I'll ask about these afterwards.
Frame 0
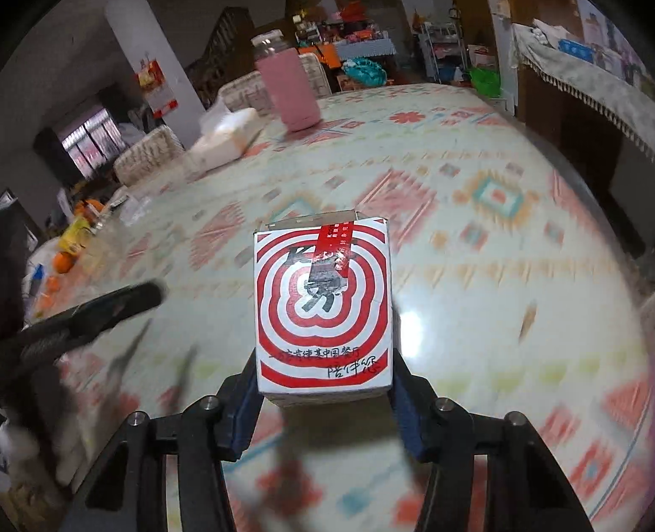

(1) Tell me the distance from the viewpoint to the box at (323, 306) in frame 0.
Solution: It's 9.4cm away.
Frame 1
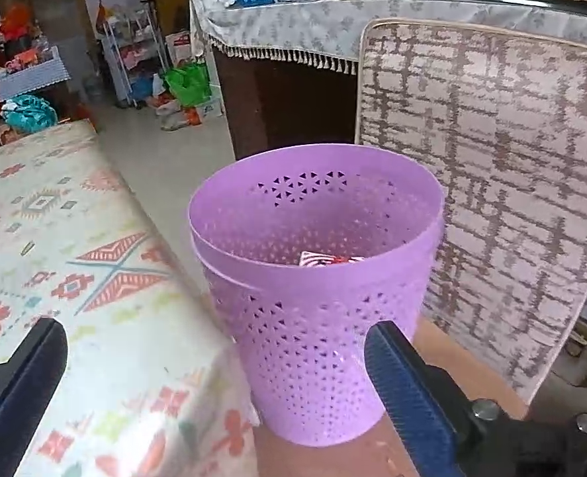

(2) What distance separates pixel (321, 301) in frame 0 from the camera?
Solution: Roughly 9.5cm from the viewpoint.
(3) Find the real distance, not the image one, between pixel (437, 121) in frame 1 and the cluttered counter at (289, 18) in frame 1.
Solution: Roughly 85.4cm in a straight line.
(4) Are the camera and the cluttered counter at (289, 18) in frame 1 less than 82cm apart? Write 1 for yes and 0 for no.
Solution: 0
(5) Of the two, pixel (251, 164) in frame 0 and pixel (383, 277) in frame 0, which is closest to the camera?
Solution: Looks like pixel (383, 277) in frame 0.
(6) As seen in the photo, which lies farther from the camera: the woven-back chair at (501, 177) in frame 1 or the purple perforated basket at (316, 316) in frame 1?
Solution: The woven-back chair is the farther one.
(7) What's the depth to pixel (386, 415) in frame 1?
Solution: Roughly 41.4cm.
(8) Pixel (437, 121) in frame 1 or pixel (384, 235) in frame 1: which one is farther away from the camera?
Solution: It's pixel (437, 121) in frame 1.
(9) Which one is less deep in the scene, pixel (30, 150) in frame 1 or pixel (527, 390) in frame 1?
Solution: Pixel (527, 390) in frame 1 is in front.
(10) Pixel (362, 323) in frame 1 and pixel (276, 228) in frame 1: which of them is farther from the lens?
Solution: Looks like pixel (276, 228) in frame 1.
